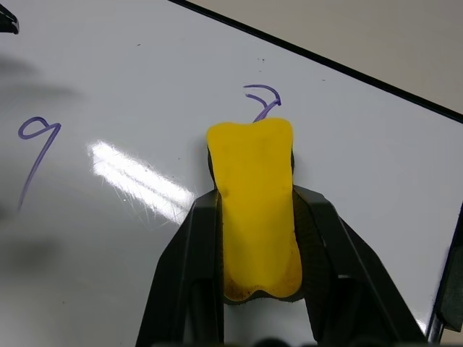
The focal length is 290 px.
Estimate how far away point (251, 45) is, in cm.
15.7
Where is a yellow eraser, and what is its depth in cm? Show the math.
Position in the image: (249, 153)
Endpoints: (248, 125), (266, 292)
Span in the image = √((266 − 248)² + (292 − 125)²) = 168 px
Physical span ≈ 6.1 cm
Distance from the camera = focal length × physical span ÷ span in the image = 290 × 6.1 ÷ 168 = 10.5 cm
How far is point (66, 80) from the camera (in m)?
0.150
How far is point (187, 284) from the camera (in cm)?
6.1
